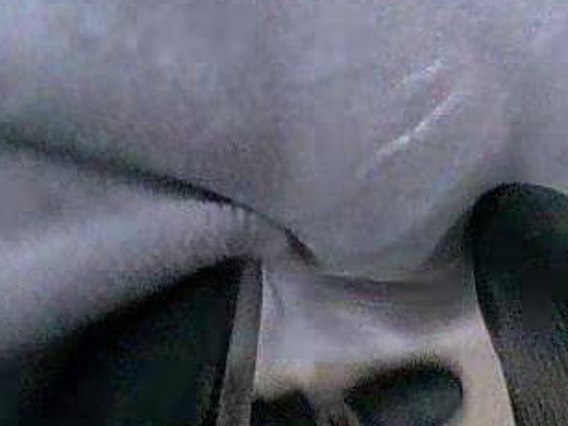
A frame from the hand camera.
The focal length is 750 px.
[INFO] the spot at 56,86 z distance from camera: 62 mm
[INFO] line length the spot at 158,80 to the spot at 56,86: 9 mm
[INFO] the spot at 311,262 camera depth: 88 mm
[INFO] far object the spot at 158,80 vs the spot at 554,121: the spot at 554,121
[INFO] 3D dist the spot at 80,262 to the spot at 554,121: 59 mm
[INFO] dist the spot at 126,349 to the spot at 311,262: 29 mm
